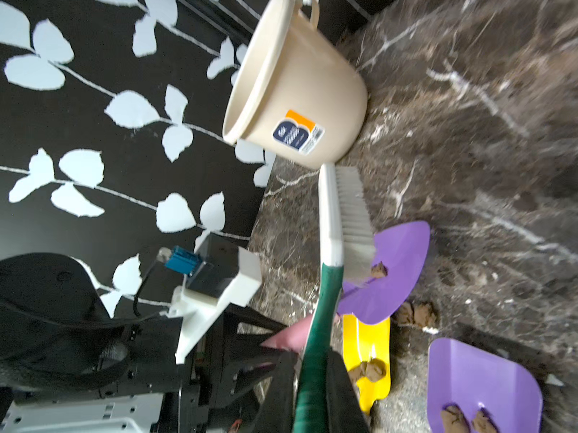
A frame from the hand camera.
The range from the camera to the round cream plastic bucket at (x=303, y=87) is 32.1 centimetres.
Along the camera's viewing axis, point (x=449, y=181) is 24.1 centimetres out.
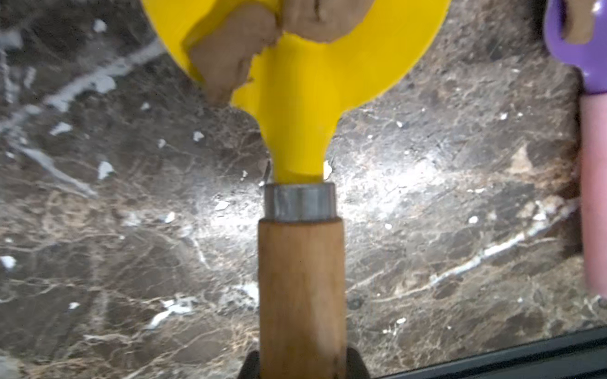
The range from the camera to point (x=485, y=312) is 19.9 centimetres.
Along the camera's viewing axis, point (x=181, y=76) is 13.0 centimetres out.
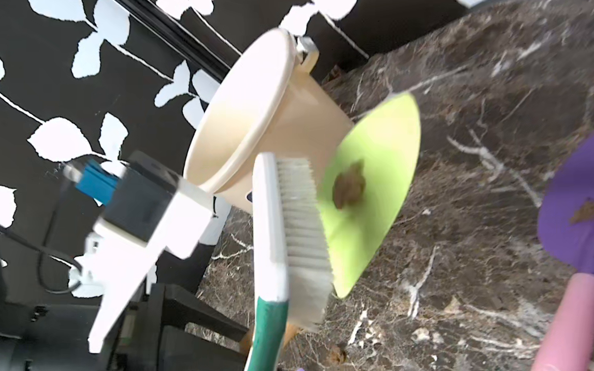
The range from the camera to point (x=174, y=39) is 75.5 centimetres.
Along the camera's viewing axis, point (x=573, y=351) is 23.4 centimetres out.
